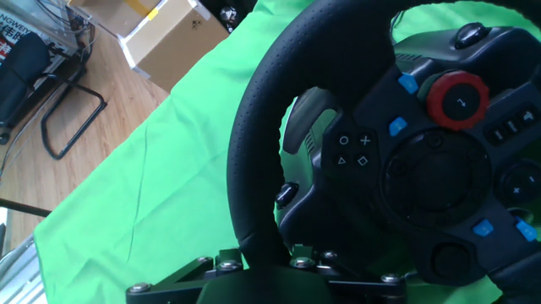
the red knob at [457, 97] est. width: 0.04 m
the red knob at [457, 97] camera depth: 0.23 m
